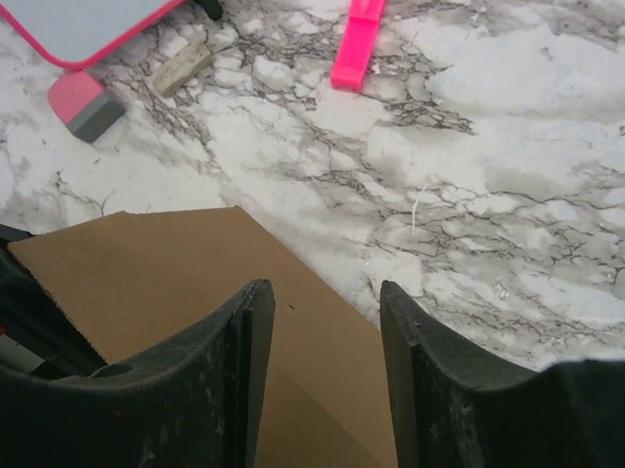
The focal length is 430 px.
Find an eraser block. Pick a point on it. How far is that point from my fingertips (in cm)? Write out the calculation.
Where the fingertips would meet: pixel (325, 290), depth ≈ 14.9 cm
Eraser block: pixel (85, 106), depth ≈ 33.5 cm
Ahead = object depth − fingertip depth = 33.5 − 14.9 = 18.6 cm
Right of the fingertips ≈ -19.8 cm
Down from the fingertips ≈ -12.3 cm
Distance = √(ahead² + right² + down²) = √(18.6² + (-19.8)² + (-12.3)²) = 29.8 cm
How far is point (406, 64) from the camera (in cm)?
32.9
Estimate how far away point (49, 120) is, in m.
0.36
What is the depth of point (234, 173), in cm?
33.3
